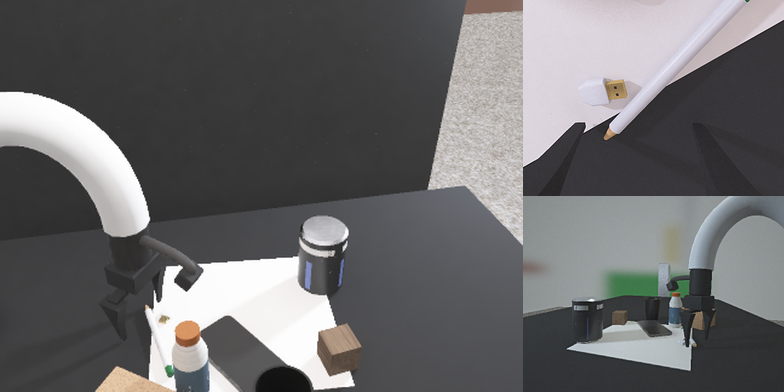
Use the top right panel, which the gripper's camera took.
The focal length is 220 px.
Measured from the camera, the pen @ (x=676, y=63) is 130mm away.
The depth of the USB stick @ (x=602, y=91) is 142mm.
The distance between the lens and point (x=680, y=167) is 188mm.
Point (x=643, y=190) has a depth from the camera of 204mm.
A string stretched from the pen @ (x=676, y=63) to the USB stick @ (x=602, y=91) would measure 51mm.
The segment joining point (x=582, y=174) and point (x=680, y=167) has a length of 88mm.
